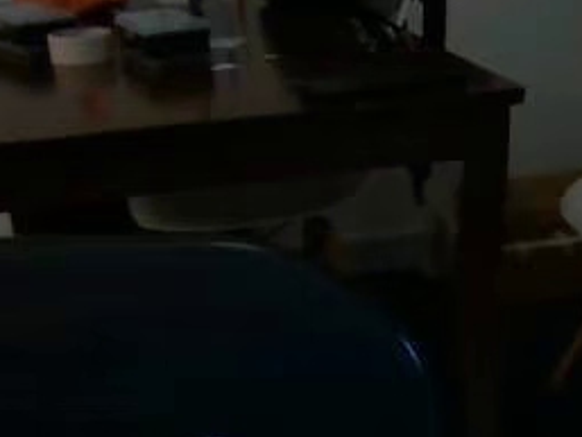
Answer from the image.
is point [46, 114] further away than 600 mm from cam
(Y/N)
Y

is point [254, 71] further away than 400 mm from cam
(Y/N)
Y

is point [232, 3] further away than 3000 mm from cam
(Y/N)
N

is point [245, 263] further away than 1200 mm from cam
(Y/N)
N

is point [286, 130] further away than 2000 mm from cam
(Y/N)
N

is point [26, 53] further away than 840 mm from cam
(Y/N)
Y

